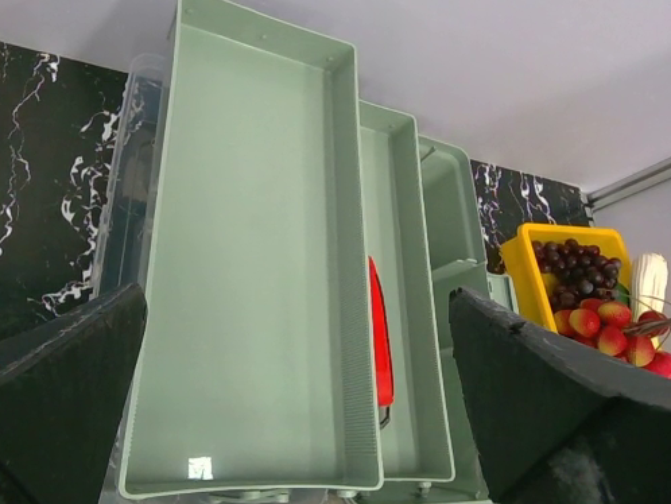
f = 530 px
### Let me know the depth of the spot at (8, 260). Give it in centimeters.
48.8 cm

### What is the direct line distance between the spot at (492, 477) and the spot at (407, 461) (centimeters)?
39.8 cm

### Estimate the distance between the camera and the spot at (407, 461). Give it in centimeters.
49.1 cm

